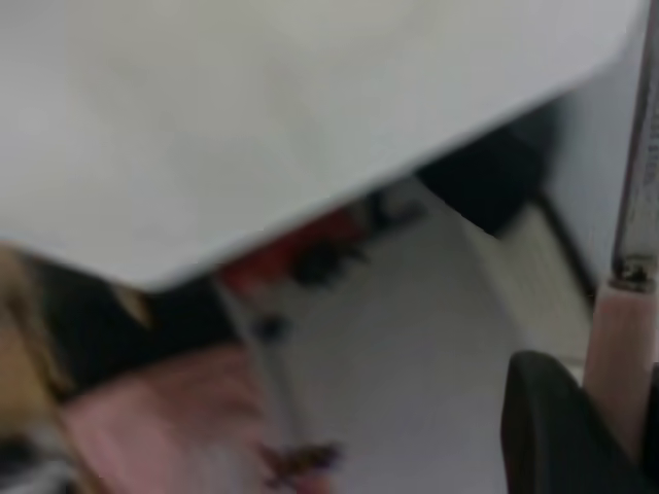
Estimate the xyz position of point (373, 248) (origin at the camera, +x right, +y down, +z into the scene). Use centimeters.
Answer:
(9.2, -1.5, 157.6)

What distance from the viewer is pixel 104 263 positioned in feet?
2.063

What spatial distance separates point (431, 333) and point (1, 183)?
118.2 cm

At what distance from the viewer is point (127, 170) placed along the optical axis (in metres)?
0.499

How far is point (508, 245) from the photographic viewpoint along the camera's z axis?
52.21 inches

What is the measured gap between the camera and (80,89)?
1.296 ft

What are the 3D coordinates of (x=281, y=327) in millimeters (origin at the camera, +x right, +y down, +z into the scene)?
(-137, 184, 1573)

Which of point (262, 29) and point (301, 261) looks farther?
point (301, 261)

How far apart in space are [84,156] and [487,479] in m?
1.239

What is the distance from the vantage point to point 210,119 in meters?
0.485

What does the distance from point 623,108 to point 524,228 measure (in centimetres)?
50.4

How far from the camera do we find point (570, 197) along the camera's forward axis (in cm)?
112.4

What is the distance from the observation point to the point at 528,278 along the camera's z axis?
51.03 inches

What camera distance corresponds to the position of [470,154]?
3.722 ft

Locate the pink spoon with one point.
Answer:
(620, 345)

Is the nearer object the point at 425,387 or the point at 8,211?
the point at 8,211

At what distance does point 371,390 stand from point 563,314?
0.499 m
